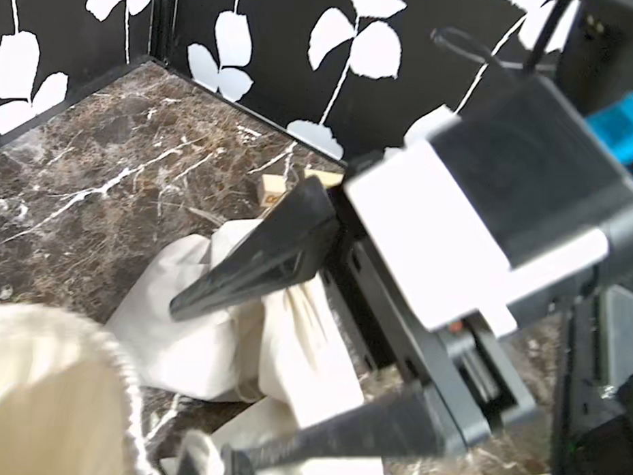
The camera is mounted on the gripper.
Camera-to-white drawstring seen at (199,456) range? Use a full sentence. The depth of the white drawstring seen at (199,456) is 9 cm.
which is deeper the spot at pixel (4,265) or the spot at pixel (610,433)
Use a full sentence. Comparing the spot at pixel (610,433) and the spot at pixel (4,265), the more distant object is the spot at pixel (610,433).
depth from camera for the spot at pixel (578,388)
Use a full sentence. The camera sees the spot at pixel (578,388) at a depth of 59 cm.
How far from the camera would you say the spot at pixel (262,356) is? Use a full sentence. Looking through the camera, the spot at pixel (262,356) is about 35 cm away.
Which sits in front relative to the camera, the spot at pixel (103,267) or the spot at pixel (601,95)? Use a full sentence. In this photo, of the spot at pixel (103,267) and the spot at pixel (601,95), the one closer to the camera is the spot at pixel (601,95).
